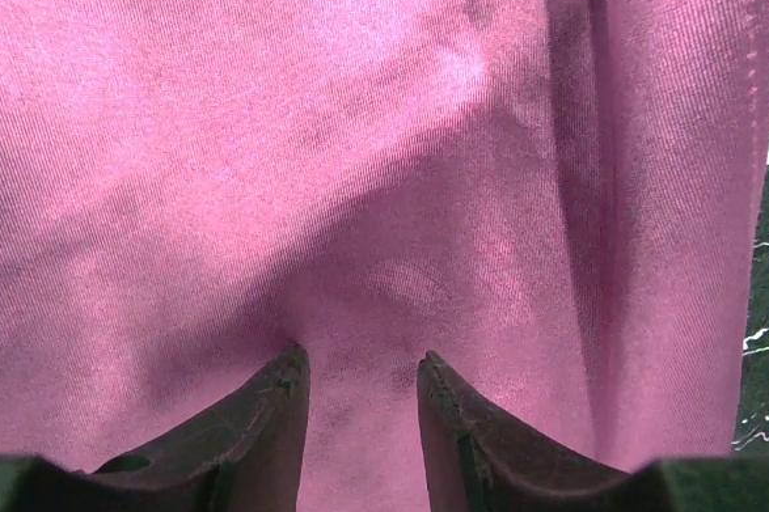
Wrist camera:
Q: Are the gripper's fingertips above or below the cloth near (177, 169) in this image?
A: below
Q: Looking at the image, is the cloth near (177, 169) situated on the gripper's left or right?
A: left
